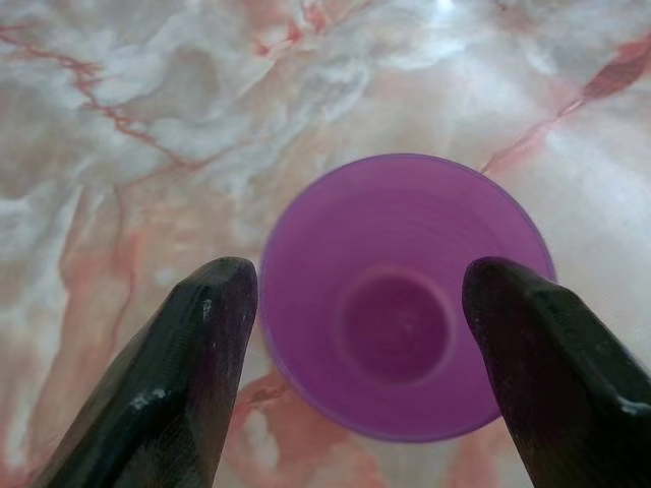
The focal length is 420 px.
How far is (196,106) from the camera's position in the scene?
258mm

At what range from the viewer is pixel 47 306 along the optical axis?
0.733 ft

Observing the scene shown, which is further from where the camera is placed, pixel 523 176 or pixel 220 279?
pixel 523 176

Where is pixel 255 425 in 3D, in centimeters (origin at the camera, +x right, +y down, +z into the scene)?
(-3.1, 7.8, 17.6)

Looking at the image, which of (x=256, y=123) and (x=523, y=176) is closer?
(x=523, y=176)

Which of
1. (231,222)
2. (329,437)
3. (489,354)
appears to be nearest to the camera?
(489,354)

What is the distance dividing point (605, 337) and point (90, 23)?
38.6 cm

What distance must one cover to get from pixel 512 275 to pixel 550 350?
0.022 m

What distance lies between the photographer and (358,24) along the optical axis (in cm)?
25.6

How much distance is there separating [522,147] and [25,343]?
0.906 feet

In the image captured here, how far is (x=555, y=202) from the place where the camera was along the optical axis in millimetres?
189

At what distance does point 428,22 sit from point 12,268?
28.6cm

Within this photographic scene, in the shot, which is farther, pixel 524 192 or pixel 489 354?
pixel 524 192

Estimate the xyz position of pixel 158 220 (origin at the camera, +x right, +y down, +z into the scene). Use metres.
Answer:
(-0.095, -0.013, 0.229)

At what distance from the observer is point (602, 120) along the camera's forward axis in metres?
0.200

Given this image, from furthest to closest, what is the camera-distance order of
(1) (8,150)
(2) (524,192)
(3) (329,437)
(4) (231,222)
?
(1) (8,150), (4) (231,222), (2) (524,192), (3) (329,437)

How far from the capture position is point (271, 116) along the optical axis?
242 mm

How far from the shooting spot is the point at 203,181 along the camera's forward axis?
9.19 inches

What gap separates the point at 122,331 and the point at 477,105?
218 millimetres

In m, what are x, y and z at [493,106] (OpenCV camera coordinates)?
(0.087, -0.072, 0.215)

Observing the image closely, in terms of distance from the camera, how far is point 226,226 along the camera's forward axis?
21.9 cm

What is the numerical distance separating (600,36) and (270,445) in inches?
10.40

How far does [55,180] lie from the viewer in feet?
0.850
